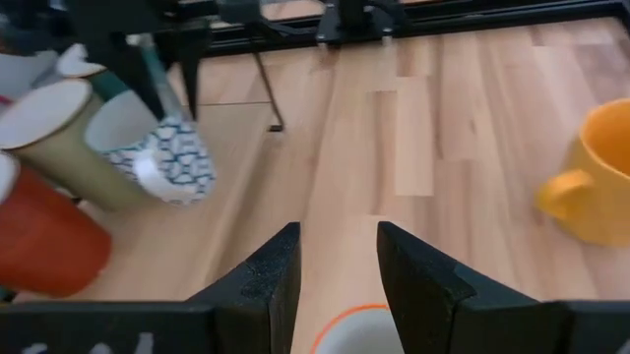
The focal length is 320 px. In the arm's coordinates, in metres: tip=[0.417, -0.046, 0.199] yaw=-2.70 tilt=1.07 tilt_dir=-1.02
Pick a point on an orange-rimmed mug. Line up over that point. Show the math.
Orange-rimmed mug: at (359, 332)
Going straight down, the gripper lands at: (365, 325)
Offset right in the picture ≈ -0.004 m
Offset up in the picture ≈ -0.002 m
Picture right, in the arm's axes = (cos(yaw), sin(yaw)) = (cos(-2.70), sin(-2.70)) = (-0.904, -0.427)
Picture up, in the arm's axes = (-sin(yaw), cos(yaw)) = (0.427, -0.904)
Move = offset right × picture right + offset up × picture up = -0.004 × (-0.904, -0.427) + (-0.002) × (0.427, -0.904) = (0.003, 0.004) m
Target = tip + move = (0.417, -0.046) + (0.003, 0.004) = (0.420, -0.042) m
Length of the move = √(0.003² + 0.004²) = 0.005 m
Lined up before the move (within 0.02 m)? 0.005 < 0.02, so yes
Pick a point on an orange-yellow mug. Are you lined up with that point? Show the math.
Orange-yellow mug: at (585, 195)
Going straight down, the gripper lands at: (365, 325)
Offset right in the picture ≈ 0.173 m
Offset up in the picture ≈ 0.091 m
Picture right, in the arm's axes = (cos(yaw), sin(yaw)) = (cos(-2.70), sin(-2.70)) = (-0.904, -0.427)
Picture up, in the arm's axes = (-sin(yaw), cos(yaw)) = (0.427, -0.904)
Move = offset right × picture right + offset up × picture up = 0.173 × (-0.904, -0.427) + 0.091 × (0.427, -0.904) = (-0.118, -0.156) m
Target = tip + move = (0.417, -0.046) + (-0.118, -0.156) = (0.299, -0.202) m
Length of the move = √((-0.118)² + (-0.156)²) = 0.196 m
Lined up (within 0.02 m)? 0.196 ≥ 0.02, so no
